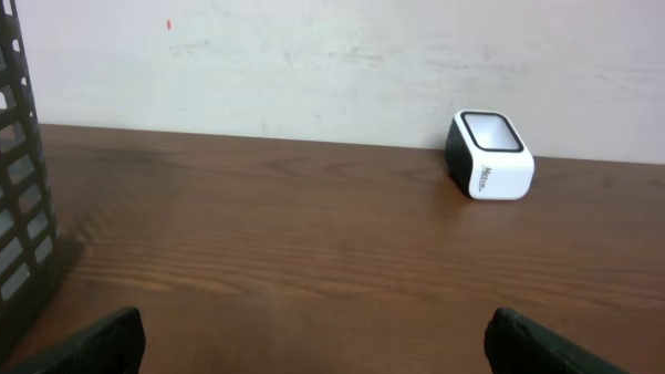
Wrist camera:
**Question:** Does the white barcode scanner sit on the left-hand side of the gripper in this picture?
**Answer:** no

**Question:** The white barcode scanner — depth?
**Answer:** 458 millimetres

